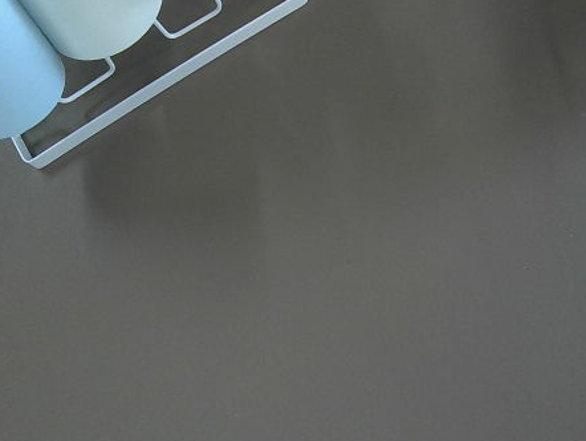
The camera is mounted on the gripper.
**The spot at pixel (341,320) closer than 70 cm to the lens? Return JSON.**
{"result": true}

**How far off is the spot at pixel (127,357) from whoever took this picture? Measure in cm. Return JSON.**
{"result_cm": 40.3}

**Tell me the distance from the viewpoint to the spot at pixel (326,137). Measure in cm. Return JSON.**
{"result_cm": 41.3}

